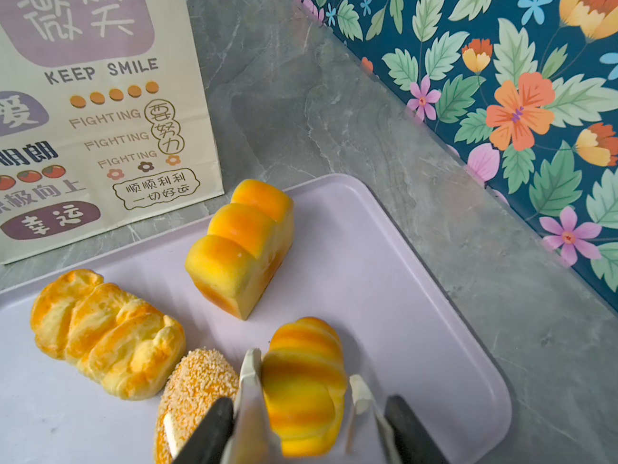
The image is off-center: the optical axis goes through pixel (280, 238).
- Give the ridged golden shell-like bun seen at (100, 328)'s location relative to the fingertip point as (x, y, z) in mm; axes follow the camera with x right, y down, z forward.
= (-144, 14, 133)
